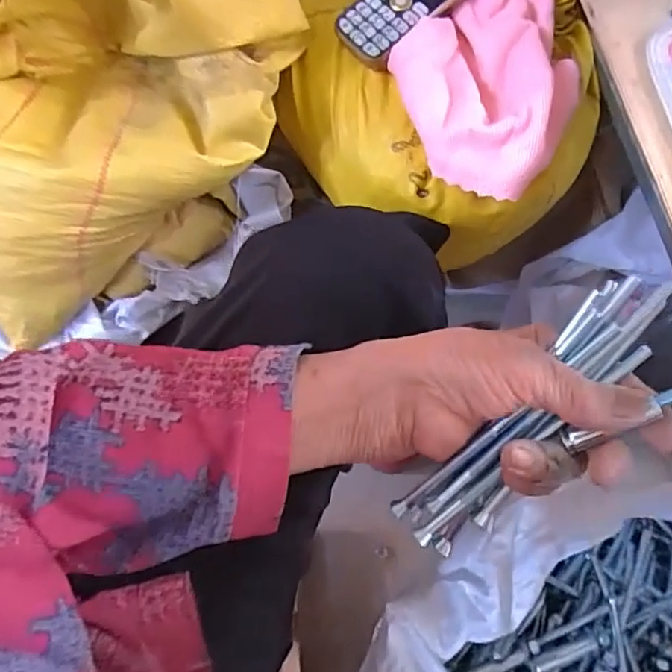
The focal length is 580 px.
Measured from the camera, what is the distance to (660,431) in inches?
10.01

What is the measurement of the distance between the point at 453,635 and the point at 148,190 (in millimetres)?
373

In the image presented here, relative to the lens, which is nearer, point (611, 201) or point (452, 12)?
point (452, 12)

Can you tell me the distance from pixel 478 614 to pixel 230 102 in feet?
1.296

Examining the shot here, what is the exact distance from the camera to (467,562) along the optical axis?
1.352ft

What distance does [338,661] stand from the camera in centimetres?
72.0

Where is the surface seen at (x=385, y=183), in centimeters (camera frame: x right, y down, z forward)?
(4.2, -12.8, 46.0)

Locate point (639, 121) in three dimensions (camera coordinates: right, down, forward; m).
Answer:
(0.205, -0.145, 0.348)

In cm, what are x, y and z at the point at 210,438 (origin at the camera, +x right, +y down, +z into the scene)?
(-6.1, 4.8, 31.5)

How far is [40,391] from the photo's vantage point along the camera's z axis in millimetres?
315

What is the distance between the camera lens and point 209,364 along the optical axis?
1.089 ft

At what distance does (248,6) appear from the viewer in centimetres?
40.3

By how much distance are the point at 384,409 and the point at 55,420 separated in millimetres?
171

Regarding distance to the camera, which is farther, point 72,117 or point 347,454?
point 72,117

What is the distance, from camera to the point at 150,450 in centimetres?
32.0

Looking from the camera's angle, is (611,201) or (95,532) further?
(611,201)

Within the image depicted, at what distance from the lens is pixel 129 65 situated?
0.488 meters

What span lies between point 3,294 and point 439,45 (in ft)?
1.345

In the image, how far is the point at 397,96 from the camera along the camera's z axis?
1.471 feet

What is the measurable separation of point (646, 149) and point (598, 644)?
1.143ft

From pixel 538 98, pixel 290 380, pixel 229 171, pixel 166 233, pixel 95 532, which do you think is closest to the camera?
pixel 290 380

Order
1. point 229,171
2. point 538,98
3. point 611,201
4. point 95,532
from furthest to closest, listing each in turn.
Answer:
point 611,201
point 229,171
point 538,98
point 95,532

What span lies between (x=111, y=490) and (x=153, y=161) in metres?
0.228
